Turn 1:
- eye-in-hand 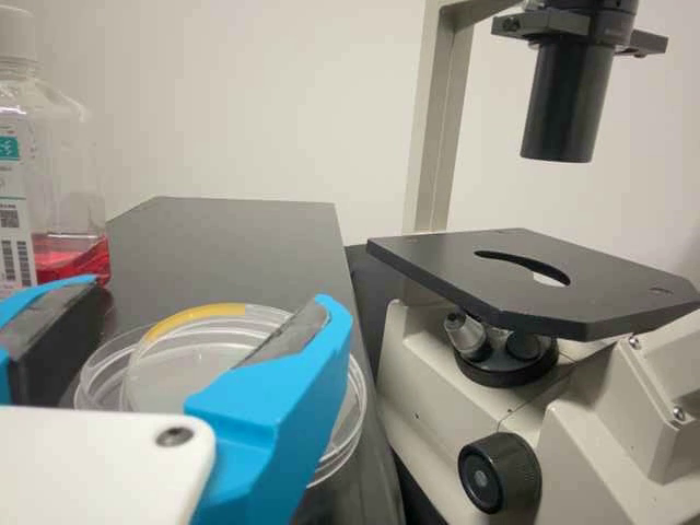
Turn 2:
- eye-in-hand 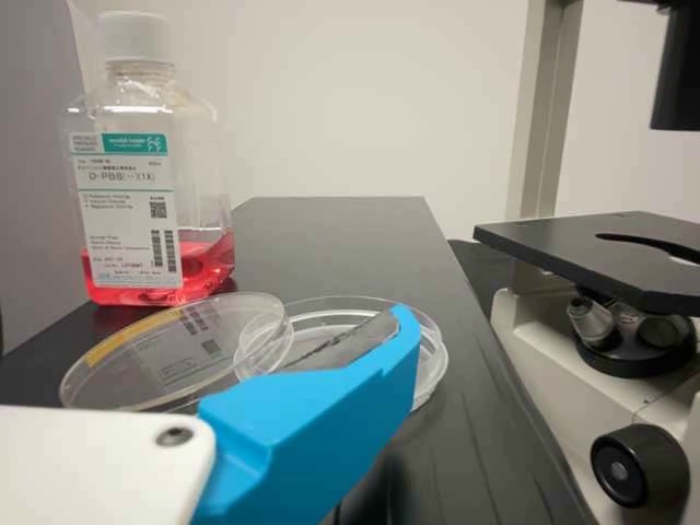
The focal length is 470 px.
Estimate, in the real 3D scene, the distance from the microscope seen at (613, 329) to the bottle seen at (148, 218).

30.6 centimetres

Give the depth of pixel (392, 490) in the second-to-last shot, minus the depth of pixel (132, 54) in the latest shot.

-9.9 centimetres

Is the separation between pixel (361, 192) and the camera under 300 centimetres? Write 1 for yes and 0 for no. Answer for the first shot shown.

1

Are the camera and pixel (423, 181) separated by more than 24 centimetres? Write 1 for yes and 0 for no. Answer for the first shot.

1

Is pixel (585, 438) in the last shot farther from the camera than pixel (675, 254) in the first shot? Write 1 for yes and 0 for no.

0

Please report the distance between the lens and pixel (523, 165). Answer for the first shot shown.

113.0 centimetres

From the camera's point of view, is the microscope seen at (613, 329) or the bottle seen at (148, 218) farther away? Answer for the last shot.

the microscope

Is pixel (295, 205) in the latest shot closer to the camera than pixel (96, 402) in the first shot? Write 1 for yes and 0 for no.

0

